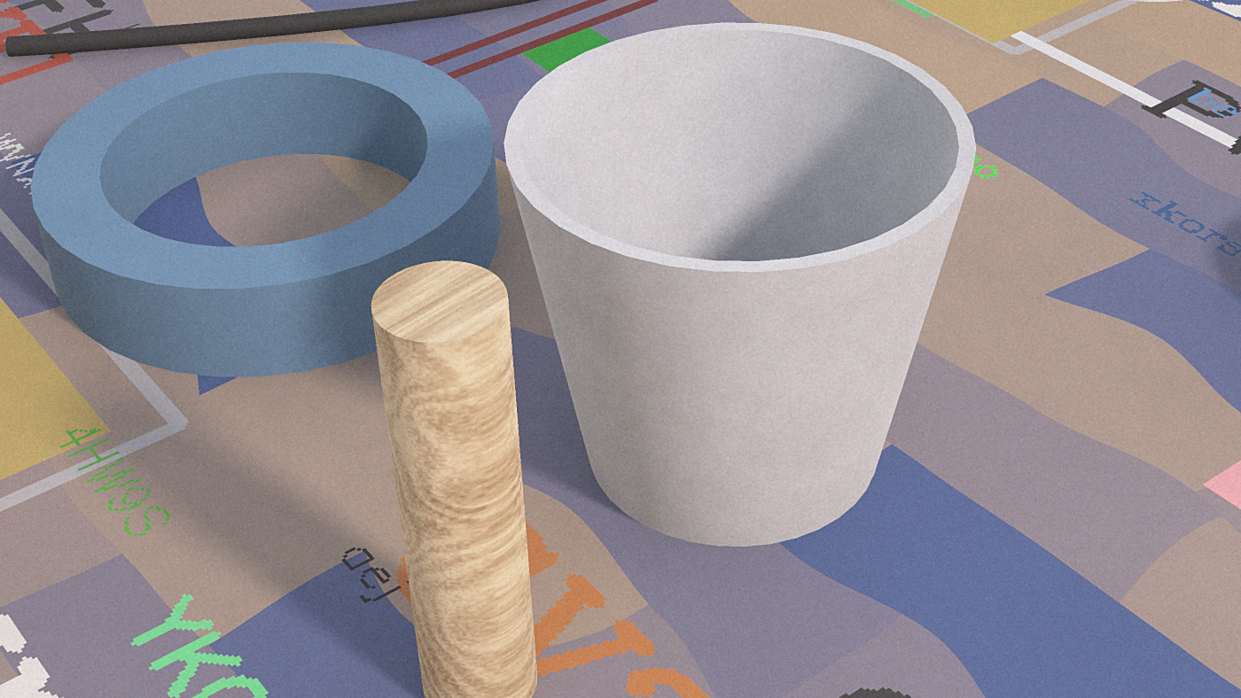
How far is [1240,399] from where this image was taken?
385 millimetres

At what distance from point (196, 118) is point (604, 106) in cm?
14.0

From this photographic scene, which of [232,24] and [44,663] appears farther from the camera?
[232,24]

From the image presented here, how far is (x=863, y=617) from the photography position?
1.111 ft

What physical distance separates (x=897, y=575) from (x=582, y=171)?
100 mm

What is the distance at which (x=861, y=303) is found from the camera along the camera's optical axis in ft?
1.018

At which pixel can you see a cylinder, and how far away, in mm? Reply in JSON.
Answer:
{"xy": [458, 476], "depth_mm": 284}

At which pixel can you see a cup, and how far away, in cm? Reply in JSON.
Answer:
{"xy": [737, 347], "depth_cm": 31.1}

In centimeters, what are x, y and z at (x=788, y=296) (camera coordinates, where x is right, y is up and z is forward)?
(2.8, 0.9, 30.3)

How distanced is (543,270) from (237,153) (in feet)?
0.543

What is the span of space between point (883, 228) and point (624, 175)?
0.174ft

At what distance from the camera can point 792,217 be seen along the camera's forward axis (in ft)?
1.240

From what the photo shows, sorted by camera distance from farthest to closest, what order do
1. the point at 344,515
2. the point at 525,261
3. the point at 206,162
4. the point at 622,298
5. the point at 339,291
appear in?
the point at 206,162 → the point at 525,261 → the point at 339,291 → the point at 344,515 → the point at 622,298

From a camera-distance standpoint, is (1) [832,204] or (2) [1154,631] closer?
(2) [1154,631]

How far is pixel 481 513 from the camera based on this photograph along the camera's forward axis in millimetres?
290

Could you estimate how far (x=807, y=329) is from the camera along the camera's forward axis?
1.017 feet

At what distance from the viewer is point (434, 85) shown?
0.449 metres

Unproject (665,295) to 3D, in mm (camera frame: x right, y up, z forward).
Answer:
(7, 9, 305)

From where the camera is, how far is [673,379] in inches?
12.62
